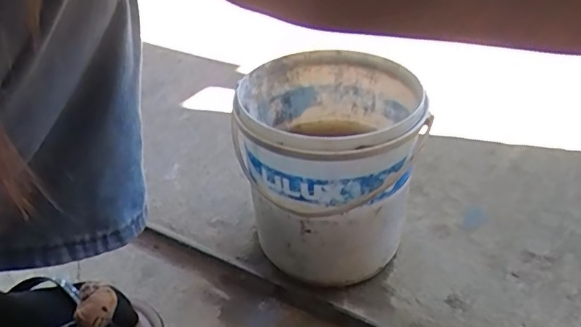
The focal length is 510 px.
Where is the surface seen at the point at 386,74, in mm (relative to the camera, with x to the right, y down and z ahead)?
(103, -96, 554)

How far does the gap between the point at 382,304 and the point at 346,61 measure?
0.26m

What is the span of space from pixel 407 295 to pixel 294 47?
1.515 ft

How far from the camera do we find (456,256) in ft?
1.91

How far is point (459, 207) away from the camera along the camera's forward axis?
0.65 meters

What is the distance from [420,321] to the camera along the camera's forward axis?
0.51 metres

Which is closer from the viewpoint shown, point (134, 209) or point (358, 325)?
point (134, 209)

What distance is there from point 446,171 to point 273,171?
336 millimetres

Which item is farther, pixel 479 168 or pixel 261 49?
pixel 261 49

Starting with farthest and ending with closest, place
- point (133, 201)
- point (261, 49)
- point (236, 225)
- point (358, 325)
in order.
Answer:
point (261, 49), point (236, 225), point (358, 325), point (133, 201)

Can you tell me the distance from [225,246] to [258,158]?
0.17 metres

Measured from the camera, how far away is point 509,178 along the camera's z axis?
0.72 m

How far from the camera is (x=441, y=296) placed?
53.8cm

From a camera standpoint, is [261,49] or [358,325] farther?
[261,49]

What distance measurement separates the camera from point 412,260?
0.58m

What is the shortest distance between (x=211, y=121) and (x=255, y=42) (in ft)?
0.63

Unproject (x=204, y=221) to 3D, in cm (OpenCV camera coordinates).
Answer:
(-10.8, 7.3, 64.4)

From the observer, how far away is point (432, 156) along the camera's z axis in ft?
2.38

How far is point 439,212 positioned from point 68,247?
0.43 meters

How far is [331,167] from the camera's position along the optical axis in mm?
433

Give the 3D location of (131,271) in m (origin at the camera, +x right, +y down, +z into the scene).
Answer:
(-0.180, 0.123, 0.582)

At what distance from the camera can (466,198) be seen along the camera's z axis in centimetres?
66.1

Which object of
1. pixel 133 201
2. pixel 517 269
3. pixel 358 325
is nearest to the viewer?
pixel 133 201
